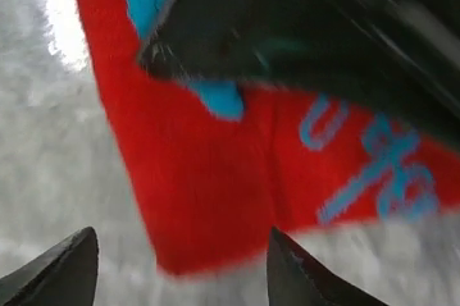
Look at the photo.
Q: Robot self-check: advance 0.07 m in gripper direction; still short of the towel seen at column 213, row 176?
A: No
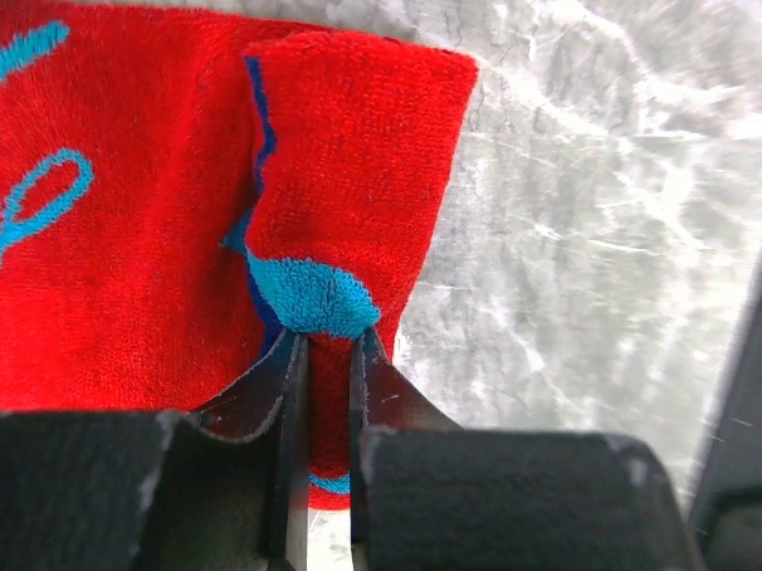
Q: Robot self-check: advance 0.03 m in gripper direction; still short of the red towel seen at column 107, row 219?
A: No
